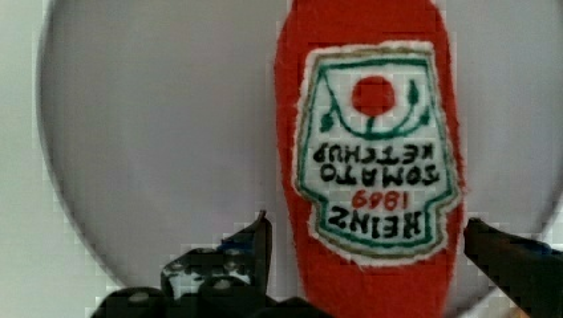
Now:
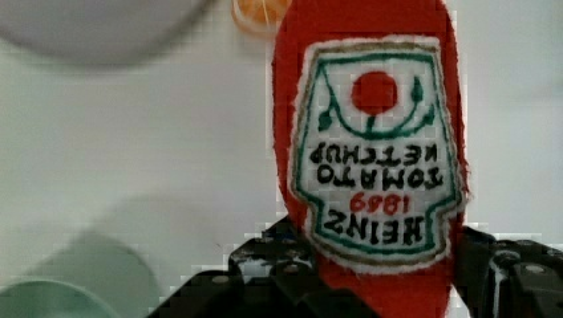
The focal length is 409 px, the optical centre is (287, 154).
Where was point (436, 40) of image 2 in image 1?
moved
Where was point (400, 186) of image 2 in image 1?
moved
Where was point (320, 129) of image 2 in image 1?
moved
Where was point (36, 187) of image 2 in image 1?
out of view
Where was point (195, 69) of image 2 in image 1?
out of view
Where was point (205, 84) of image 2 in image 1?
out of view
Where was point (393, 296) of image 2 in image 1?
moved
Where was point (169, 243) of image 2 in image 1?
out of view
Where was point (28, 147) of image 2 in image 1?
out of view
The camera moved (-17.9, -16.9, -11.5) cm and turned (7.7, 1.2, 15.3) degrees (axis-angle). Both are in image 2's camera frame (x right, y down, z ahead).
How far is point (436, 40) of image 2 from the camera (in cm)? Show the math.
Same point in image 1: it moved, so can't triangulate
Depth ≈ 13.5 cm
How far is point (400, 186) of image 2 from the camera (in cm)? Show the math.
Same point in image 1: it moved, so can't triangulate
Depth ≈ 13.6 cm
